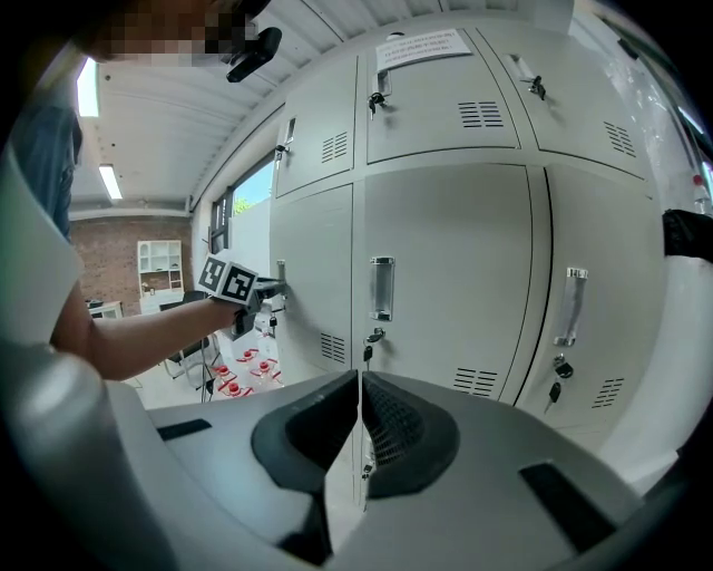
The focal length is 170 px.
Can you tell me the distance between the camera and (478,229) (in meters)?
0.20

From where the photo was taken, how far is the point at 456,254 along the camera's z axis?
22.5cm

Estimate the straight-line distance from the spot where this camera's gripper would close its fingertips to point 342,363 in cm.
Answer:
28.3

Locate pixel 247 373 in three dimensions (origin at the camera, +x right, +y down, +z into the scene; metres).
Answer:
(-0.846, 0.673, 1.075)

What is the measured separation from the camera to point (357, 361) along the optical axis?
0.34 metres

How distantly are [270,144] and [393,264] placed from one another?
2339mm

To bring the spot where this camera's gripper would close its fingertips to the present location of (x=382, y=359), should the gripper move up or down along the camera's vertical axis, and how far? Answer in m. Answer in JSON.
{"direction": "down", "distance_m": 0.088}

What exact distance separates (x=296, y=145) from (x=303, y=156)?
6.3cm

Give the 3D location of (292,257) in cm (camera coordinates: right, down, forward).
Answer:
(-16.6, -7.2, 40.8)

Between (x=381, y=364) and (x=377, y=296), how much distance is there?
0.13 meters

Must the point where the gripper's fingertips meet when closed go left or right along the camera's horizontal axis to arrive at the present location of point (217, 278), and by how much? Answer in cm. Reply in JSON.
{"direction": "left", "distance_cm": 23.0}

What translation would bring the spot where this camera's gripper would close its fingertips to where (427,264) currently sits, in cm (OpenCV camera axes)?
(11.4, -8.5, 14.1)

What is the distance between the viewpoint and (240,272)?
10.24 inches

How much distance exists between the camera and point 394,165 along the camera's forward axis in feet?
0.83

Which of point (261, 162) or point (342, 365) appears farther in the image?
point (261, 162)

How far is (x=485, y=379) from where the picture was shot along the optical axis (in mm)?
212

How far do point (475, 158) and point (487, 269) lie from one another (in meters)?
0.17

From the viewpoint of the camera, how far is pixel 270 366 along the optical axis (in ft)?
3.83

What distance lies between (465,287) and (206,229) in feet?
14.78

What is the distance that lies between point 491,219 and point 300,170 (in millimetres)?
433

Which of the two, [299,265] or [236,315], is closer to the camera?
[236,315]

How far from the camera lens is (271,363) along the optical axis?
1.21 metres

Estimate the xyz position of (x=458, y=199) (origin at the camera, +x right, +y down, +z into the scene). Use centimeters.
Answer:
(14.9, -12.9, 21.3)

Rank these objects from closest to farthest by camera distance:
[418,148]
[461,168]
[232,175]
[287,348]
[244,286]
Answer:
[461,168]
[418,148]
[244,286]
[287,348]
[232,175]

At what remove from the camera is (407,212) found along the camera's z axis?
0.26 meters

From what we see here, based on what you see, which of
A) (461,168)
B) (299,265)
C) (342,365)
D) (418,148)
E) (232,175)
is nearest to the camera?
(461,168)
